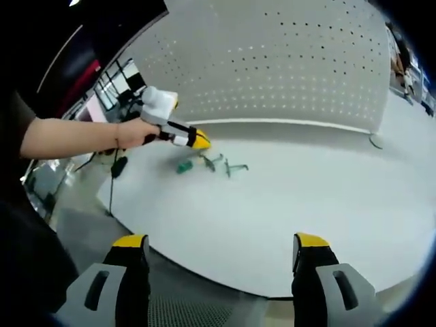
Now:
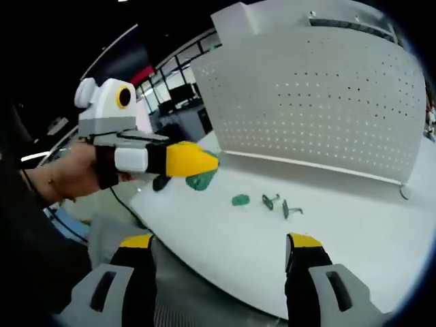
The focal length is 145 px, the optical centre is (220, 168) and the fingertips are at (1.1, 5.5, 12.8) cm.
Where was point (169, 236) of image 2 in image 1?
[128, 218]
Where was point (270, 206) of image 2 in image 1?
[212, 167]
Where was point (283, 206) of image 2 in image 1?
[225, 165]
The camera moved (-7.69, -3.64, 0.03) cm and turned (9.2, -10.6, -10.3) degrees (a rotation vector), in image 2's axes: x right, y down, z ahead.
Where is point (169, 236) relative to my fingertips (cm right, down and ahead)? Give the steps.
In image 1: (128, 218)
Lens distortion: too large to triangulate
Depth by eye: about 32.4 cm
Right of the camera: about -13.1 cm
Down from the camera: about 17.3 cm
Offset = (right, down, depth) - fingertips = (-13.1, 17.3, 32.4) - (1.1, 5.5, 12.8) = (-14.2, 11.8, 19.6) cm
Would the fingertips close on that exact spot? no
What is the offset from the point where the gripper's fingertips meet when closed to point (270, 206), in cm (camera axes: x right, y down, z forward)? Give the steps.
In image 1: (212, 167)
Lens distortion: too large to triangulate
Depth by eye: about 30.3 cm
Right of the camera: about 11.0 cm
Down from the camera: about 8.3 cm
Offset = (right, down, depth) - fingertips = (11.0, 8.3, 30.3) - (1.1, 5.5, 12.8) = (9.9, 2.8, 17.5) cm
Would the fingertips close on that exact spot? no
